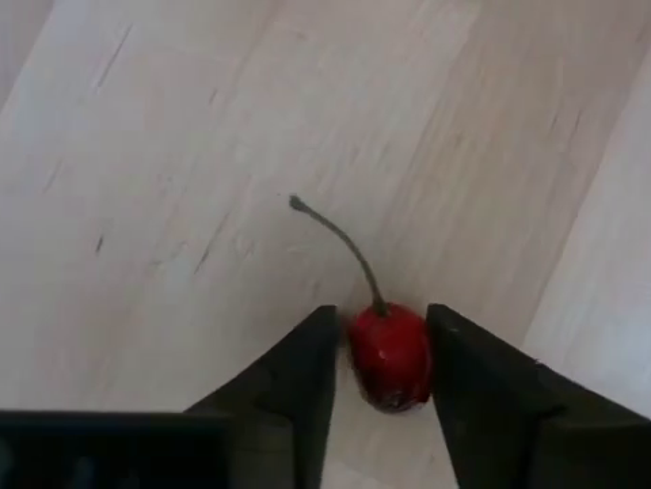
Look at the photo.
### Give me the range from the camera to the stemmed cherry @ (388,356). [centimetres] A rough figure will do. Digits only.
9

### From this vantage point, how far off is the surface at (444,406) (centimetres)? A rough figure will do. Digits only.
9

### How far off is the surface at (425,277) from whoever took this picture (centimetres)? A rough figure will do. Digits only.
11

### please estimate depth for the surface at (322,299)
[centimetres] A rough figure will do. Digits only.
11

### Is the separation between the surface at (548,178) and the camera under 8.7 cm? (yes/no)
no

### Depth to the surface at (583,190), please. [centimetres] A rough figure will do. Digits only.
11

### Depth to the surface at (361,27), please. [centimetres] A rough figure will do. Digits only.
11

